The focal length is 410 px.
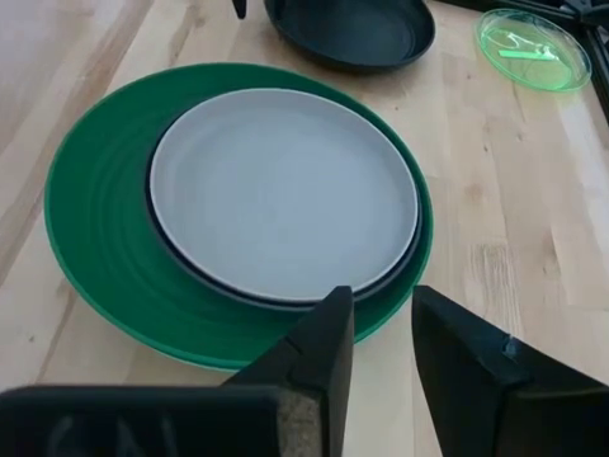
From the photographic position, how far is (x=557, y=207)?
1.243 feet

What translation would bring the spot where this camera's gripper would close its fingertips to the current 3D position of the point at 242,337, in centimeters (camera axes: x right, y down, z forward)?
(-5.4, 4.2, 12.7)

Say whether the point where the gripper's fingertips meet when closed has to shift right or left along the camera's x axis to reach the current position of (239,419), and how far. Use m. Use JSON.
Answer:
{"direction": "left", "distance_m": 0.026}

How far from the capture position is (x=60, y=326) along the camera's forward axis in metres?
0.271

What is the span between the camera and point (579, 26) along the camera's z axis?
21.14 inches

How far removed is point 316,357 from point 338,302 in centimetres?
2.7

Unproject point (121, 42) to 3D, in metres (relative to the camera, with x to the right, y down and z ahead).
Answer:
(-0.176, -0.180, 0.415)

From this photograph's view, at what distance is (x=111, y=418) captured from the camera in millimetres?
37

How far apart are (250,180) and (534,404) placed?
0.884 ft

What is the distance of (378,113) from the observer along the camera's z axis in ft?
1.351

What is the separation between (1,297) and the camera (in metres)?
0.277

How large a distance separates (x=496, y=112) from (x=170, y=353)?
1.338 ft

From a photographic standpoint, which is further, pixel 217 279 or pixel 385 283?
pixel 385 283

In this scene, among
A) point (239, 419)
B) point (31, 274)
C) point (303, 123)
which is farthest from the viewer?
point (303, 123)

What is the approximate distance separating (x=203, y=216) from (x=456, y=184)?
0.765 feet

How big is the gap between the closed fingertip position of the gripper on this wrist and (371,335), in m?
0.195

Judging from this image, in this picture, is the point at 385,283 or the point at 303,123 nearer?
the point at 385,283

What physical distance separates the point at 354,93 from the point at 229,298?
26.9cm

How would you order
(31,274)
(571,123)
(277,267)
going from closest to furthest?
(277,267), (31,274), (571,123)

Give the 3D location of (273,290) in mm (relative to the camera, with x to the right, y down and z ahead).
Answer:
(-18, 37, 247)

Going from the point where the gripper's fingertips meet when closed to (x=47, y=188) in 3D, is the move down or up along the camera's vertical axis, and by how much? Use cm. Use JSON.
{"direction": "up", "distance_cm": 4.2}

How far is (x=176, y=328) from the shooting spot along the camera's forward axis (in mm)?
233

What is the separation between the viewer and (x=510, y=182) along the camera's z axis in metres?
0.387

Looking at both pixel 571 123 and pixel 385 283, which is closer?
pixel 385 283

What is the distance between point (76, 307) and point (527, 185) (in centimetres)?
39.4

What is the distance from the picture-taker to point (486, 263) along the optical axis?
336mm

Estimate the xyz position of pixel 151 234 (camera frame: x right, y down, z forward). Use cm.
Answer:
(-9.7, 0.4, 27.2)
